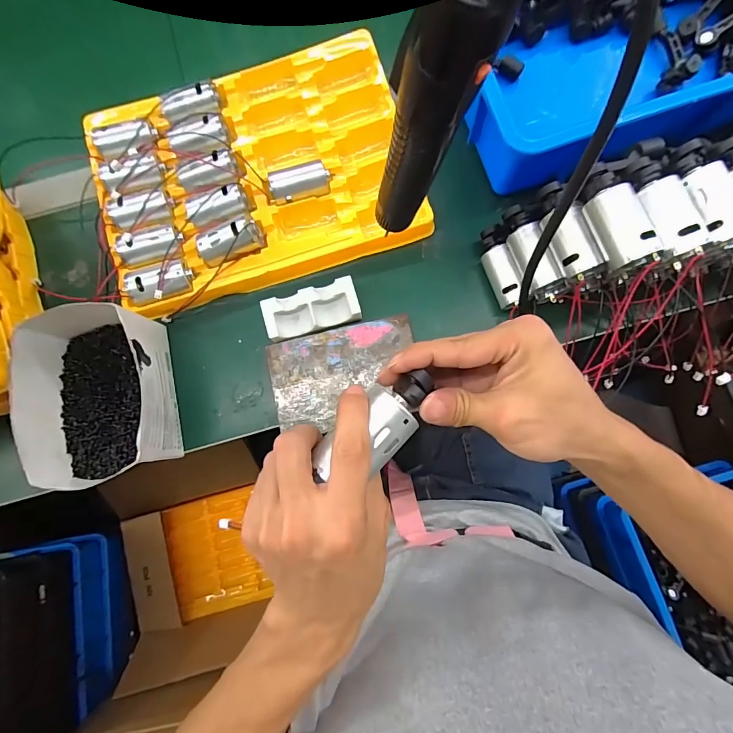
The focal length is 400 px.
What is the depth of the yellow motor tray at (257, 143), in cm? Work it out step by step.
Endpoints: (101, 222), (392, 131)
Actual span ≈ 31.9 cm
Span in the image = √((392 − 101)² + (222 − 131)²) = 305 px
Distance from the camera = focal length × actual span / span in the image = 400 × 31.9 / 305 = 41.8 cm
